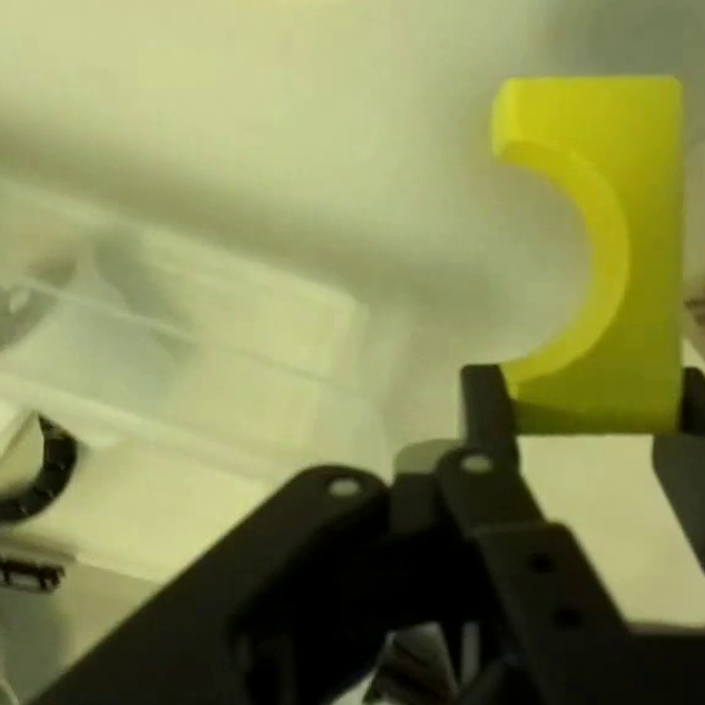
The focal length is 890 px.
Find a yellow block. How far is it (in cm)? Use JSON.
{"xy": [647, 258], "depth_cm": 15.2}
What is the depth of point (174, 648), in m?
0.09
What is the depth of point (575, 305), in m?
0.29
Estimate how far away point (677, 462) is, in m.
0.15
